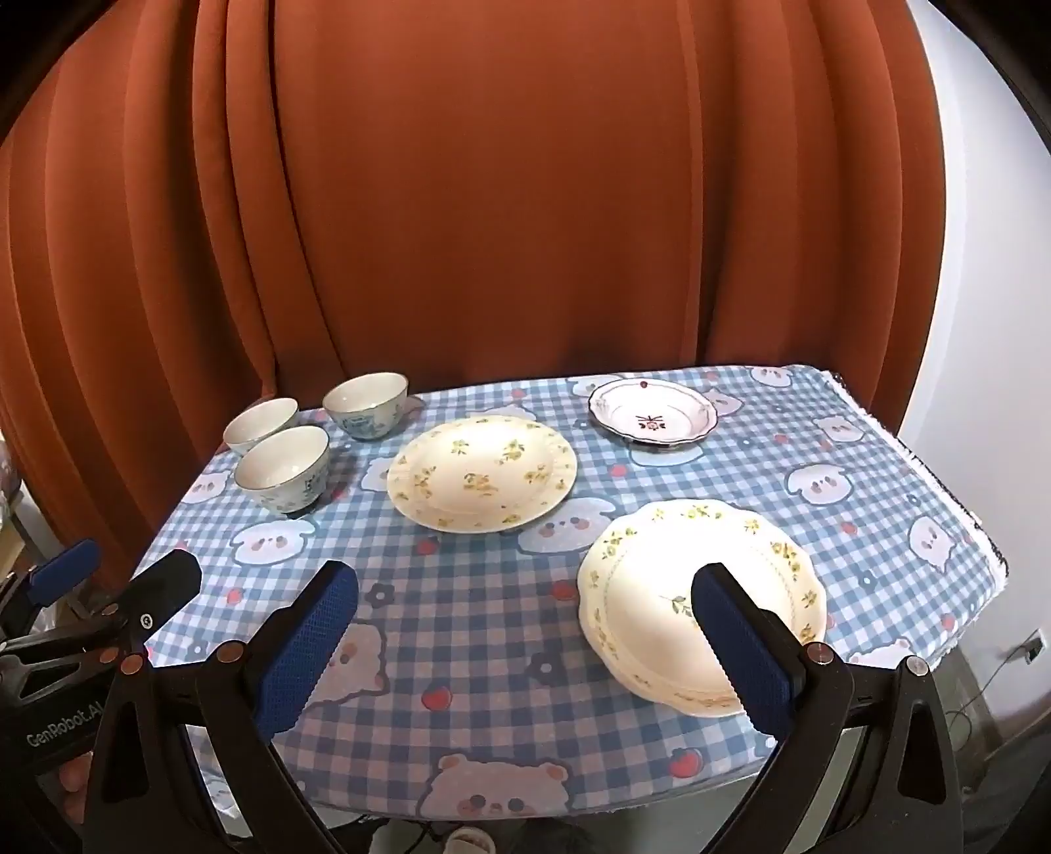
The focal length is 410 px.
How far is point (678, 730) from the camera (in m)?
0.218
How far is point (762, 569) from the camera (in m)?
0.309
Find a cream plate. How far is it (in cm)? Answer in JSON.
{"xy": [491, 472], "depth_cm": 46.7}
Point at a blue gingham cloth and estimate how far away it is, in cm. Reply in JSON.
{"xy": [465, 695], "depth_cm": 25.7}
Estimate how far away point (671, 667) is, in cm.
25.5
